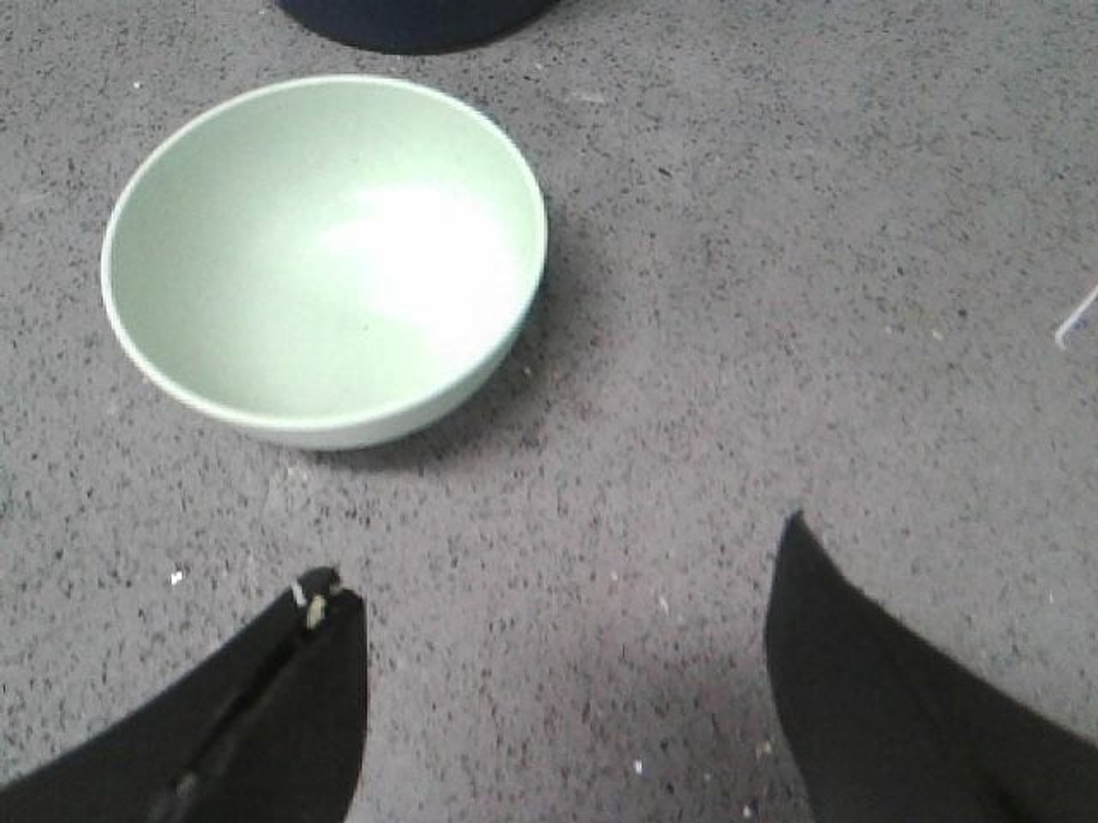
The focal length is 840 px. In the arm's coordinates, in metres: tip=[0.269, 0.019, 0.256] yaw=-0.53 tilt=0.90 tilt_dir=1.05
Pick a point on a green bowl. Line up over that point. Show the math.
Green bowl: at (326, 249)
Going straight down, the gripper lands at: (577, 769)
Gap right in the image: about -0.089 m
Gap up in the image: about 0.184 m
Image right, in the arm's axes = (cos(yaw), sin(yaw)) = (cos(-0.53), sin(-0.53)) = (0.863, -0.506)
Image up, in the arm's axes = (-sin(yaw), cos(yaw)) = (0.506, 0.863)
Move = gap right * image right + gap up * image up = -0.089 * (0.863, -0.506) + 0.184 * (0.506, 0.863) = (0.016, 0.204) m
New position = tip + move = (0.269, 0.019) + (0.016, 0.204) = (0.285, 0.223) m
Length of the move = sqrt(0.016^2 + 0.204^2) = 0.205 m
Lined up to begin with (within 0.02 m)? 0.205 >= 0.02, so no
